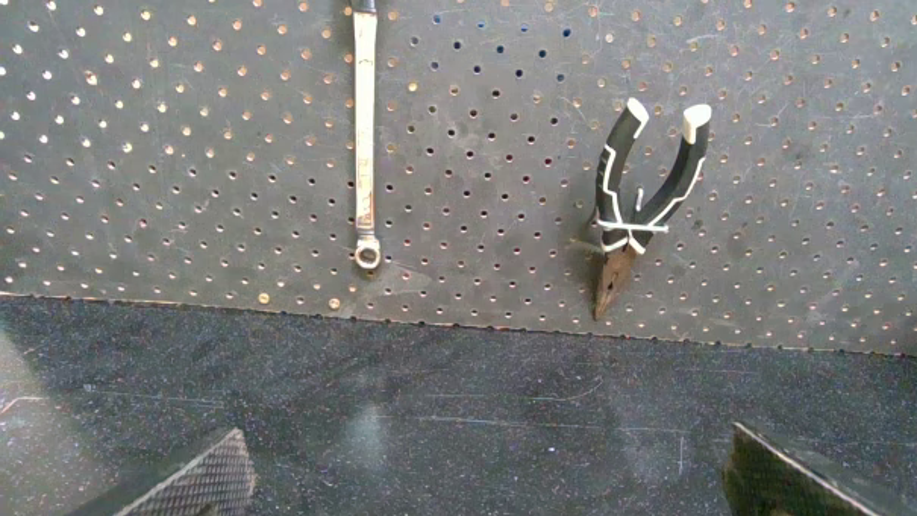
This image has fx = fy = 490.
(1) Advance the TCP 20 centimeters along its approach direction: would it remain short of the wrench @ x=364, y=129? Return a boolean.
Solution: True
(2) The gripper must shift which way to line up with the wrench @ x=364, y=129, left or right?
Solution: Left
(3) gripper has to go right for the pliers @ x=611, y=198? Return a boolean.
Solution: True
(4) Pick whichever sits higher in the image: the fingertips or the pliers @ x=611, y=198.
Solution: The pliers @ x=611, y=198
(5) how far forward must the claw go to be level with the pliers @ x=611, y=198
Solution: 0.215 meters
